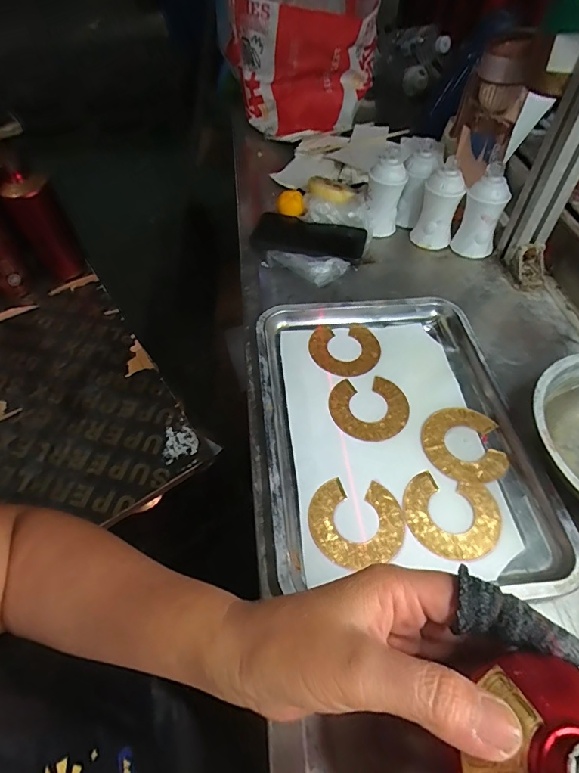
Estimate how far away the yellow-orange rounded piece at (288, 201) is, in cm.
66.3
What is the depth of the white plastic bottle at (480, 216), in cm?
59.6
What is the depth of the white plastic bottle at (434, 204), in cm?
61.4
